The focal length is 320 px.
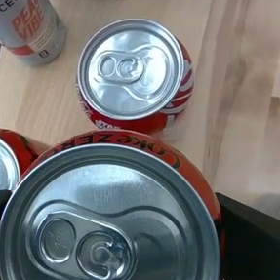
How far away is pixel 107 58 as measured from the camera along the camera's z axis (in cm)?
16.7

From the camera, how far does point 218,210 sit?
81mm

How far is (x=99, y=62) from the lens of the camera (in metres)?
0.167

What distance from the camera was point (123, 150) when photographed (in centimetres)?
7.7

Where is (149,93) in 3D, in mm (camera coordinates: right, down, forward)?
(4, -23, 162)

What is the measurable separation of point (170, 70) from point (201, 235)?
10.5cm

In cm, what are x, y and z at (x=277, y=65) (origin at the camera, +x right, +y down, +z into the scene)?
(12.7, -7.0, 33.1)

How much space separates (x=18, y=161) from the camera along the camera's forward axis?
16.3cm

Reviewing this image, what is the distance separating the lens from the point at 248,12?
1.120 ft

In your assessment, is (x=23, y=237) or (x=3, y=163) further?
(x=3, y=163)

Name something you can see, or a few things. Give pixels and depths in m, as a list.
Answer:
- Coca-Cola can [135,73]: 0.164 m

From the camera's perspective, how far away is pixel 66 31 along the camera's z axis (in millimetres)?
305

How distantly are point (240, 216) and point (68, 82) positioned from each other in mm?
240

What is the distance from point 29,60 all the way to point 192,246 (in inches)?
10.19

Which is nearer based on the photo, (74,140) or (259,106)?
(74,140)

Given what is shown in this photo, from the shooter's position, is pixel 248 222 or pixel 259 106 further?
pixel 259 106

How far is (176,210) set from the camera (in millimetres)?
76

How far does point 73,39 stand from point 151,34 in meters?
0.159
